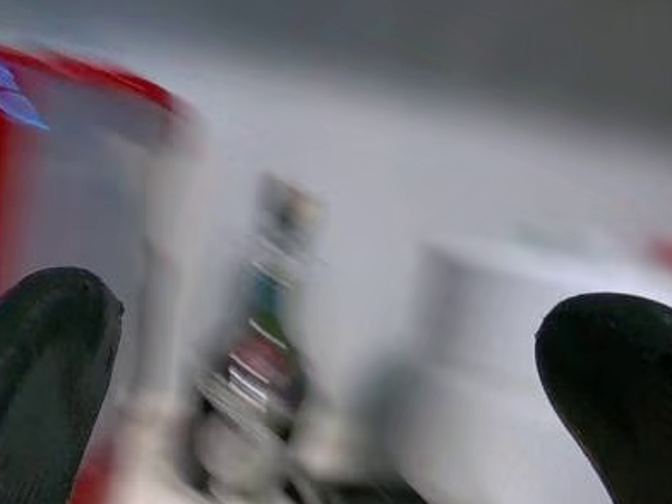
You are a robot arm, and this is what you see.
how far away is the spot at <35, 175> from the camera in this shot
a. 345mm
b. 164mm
a
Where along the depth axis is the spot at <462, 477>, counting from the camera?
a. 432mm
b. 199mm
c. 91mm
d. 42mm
a
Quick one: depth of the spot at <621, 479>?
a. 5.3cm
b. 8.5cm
b
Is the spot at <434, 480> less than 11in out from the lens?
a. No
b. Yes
a
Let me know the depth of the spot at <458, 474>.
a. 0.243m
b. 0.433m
b
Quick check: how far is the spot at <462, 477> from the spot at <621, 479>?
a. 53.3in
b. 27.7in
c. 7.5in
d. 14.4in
d
